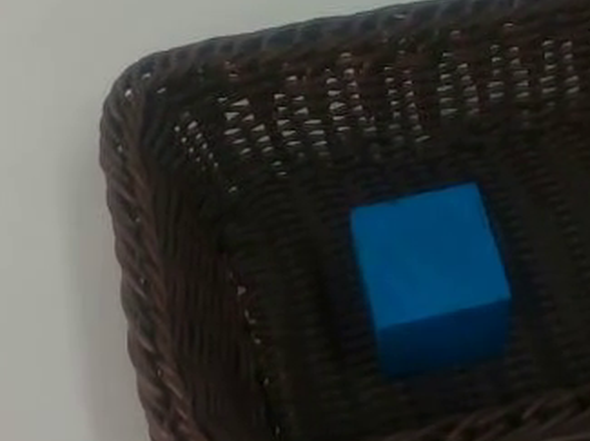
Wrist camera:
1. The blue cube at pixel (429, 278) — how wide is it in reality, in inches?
2.0 inches wide.
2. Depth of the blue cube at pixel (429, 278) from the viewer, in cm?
Close to 39.4 centimeters.
